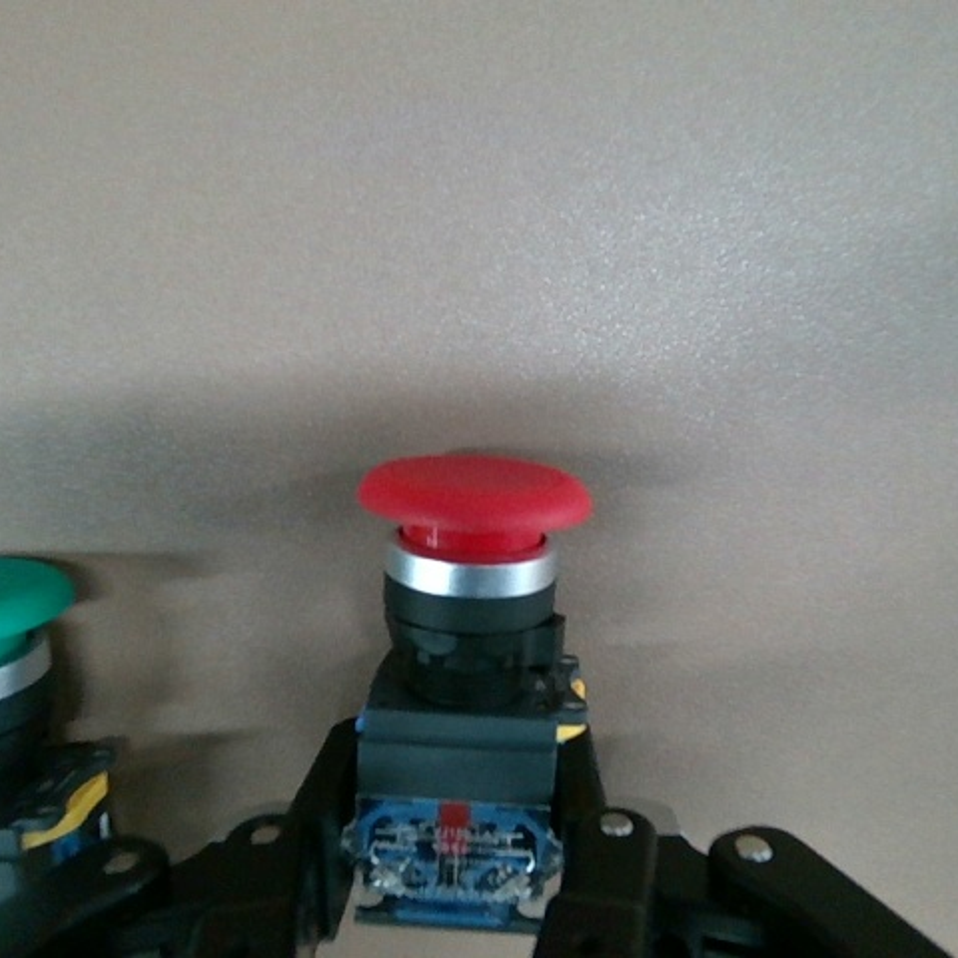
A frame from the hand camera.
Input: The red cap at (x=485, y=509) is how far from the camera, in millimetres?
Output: Around 122 millimetres
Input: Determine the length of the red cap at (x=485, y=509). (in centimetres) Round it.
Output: Around 4 centimetres
